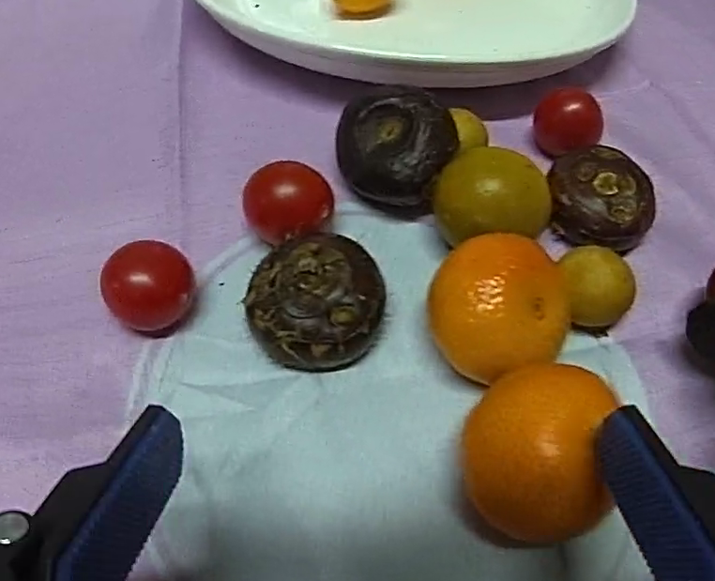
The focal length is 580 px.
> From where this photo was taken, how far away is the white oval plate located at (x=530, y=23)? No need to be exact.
284 mm.
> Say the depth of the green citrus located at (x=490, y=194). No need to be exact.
171 mm.
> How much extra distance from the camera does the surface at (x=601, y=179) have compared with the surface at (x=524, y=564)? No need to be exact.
53 mm.
